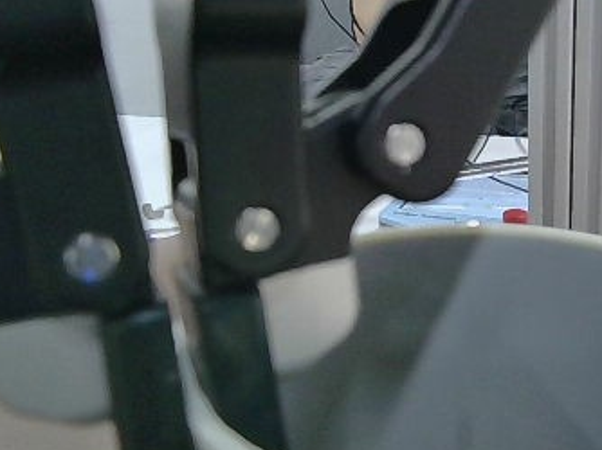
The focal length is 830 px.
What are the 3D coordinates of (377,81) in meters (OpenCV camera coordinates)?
(0.010, -0.018, 0.103)

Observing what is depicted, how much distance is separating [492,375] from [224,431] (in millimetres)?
76

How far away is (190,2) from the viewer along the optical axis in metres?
0.088

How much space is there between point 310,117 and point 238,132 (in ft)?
0.055

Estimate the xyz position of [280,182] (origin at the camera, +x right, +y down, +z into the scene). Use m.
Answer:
(-0.002, -0.005, 0.092)

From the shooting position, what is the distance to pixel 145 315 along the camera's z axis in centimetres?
9.3

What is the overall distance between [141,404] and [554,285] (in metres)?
0.081

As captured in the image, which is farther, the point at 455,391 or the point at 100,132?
the point at 455,391

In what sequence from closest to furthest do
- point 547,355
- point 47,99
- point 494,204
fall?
point 47,99 < point 547,355 < point 494,204

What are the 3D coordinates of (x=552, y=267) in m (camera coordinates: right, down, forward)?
(0.045, 0.008, 0.145)

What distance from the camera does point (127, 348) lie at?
93 mm

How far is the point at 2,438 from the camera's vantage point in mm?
542

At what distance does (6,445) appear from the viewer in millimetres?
534

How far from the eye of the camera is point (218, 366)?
0.096m

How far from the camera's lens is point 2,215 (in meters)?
0.090

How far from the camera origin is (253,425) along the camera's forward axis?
99mm

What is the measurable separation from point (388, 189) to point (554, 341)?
0.065 m

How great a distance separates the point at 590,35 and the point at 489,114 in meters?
0.474

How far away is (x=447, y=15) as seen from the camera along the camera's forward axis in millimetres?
97

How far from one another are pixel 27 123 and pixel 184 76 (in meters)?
0.018

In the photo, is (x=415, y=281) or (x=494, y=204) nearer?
(x=415, y=281)

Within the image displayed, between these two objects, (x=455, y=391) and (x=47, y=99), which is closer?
(x=47, y=99)

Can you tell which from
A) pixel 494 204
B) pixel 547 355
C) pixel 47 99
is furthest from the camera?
pixel 494 204
